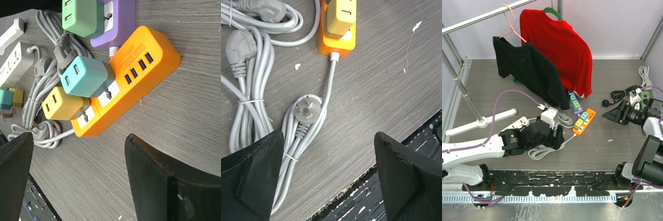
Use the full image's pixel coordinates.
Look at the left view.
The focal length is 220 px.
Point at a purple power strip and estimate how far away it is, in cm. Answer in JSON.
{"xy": [121, 10], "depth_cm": 25.0}
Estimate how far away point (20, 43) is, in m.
0.485
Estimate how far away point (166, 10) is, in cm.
23.0
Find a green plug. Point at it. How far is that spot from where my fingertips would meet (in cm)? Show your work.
Where the fingertips would meet: pixel (77, 137), depth ≈ 14.9 cm
Green plug: pixel (82, 10), depth ≈ 24.0 cm
Forward = object depth - fingertip depth = 24.0 - 14.9 = 9.1 cm
Right of the fingertips ≈ 0.4 cm
Down from the fingertips ≈ -12.9 cm
Straight-line distance = √(forward² + right² + down²) = √(9.1² + 0.4² + (-12.9)²) = 15.8 cm
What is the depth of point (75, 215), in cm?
34.2
